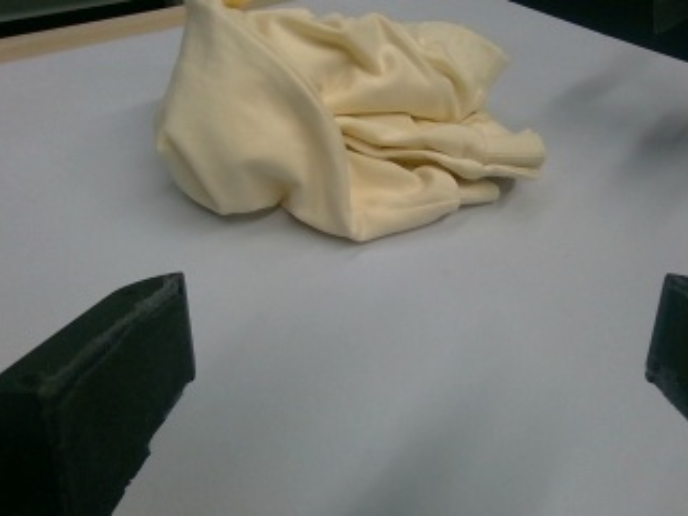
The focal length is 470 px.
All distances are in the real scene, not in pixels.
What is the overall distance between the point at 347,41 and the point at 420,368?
0.556 ft

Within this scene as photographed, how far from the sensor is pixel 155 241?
23.3 centimetres

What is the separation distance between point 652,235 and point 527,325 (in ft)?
0.400

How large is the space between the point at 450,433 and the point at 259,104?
0.528 feet

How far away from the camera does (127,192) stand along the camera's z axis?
0.843 feet

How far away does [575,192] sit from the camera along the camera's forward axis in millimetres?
291

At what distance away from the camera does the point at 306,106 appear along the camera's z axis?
0.212 meters

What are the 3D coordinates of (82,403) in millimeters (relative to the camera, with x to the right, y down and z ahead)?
(-32, 18, 60)

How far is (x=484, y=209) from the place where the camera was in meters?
0.270

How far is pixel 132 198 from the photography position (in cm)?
25.4

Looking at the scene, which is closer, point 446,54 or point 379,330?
point 379,330

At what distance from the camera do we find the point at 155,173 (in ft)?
0.888

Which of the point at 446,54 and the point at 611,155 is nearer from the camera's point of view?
the point at 446,54

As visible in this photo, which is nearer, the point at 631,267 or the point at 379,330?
the point at 379,330

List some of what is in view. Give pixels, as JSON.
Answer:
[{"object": "cloth", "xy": [342, 119]}]

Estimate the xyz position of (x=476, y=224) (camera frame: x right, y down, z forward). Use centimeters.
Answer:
(7.5, -1.9, 26.0)

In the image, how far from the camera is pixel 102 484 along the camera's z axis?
6.3cm

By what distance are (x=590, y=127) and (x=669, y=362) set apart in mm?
337
